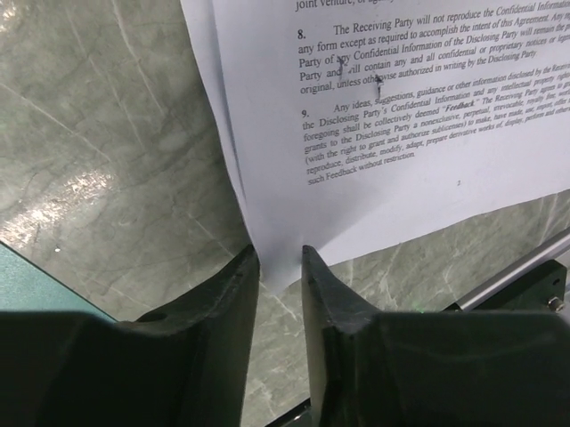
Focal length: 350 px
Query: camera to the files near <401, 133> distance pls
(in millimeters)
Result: About 145 mm
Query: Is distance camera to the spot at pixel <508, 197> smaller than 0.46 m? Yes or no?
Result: Yes
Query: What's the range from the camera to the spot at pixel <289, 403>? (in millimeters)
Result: About 228 mm
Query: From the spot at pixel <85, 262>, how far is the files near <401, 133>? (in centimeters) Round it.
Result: About 13 cm
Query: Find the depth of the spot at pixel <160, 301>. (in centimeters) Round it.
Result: About 15 cm
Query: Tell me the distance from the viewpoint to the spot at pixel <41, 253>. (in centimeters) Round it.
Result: About 12 cm
